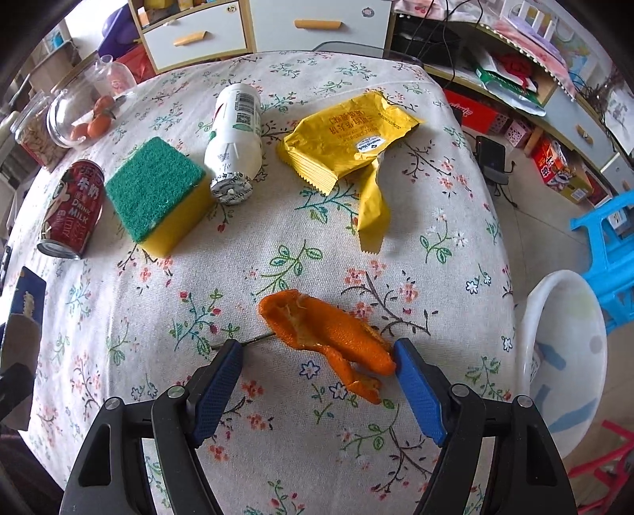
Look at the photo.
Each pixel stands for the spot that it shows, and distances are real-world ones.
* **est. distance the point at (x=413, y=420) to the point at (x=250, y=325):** 4.0 in
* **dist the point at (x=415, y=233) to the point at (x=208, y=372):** 5.3 in
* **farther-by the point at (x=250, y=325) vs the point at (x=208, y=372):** 1.5 in
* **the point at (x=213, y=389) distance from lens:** 3.1 in
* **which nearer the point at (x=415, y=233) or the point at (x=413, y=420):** The point at (x=413, y=420)
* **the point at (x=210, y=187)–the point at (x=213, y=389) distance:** 4.2 in
